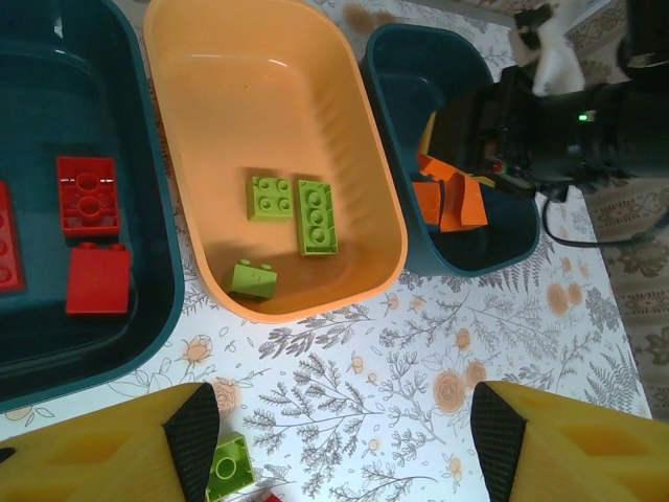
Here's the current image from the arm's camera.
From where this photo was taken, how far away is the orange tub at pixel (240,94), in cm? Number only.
34.9
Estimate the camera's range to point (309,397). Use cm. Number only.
32.3
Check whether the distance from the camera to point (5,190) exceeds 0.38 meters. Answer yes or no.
No
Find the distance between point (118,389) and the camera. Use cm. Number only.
26.2
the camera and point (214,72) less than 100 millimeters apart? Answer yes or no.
No
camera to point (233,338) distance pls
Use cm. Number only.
30.5
